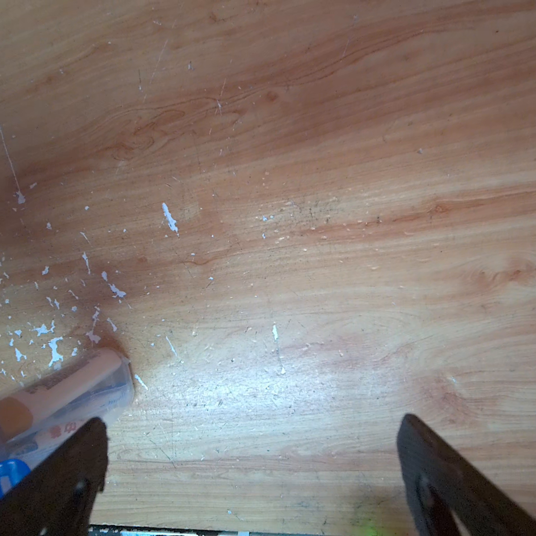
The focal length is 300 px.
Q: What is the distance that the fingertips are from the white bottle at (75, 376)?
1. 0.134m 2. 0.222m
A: 2.
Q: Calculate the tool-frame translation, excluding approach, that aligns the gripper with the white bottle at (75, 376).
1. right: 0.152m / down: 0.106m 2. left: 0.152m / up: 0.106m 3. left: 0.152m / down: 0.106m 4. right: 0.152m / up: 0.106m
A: 3.
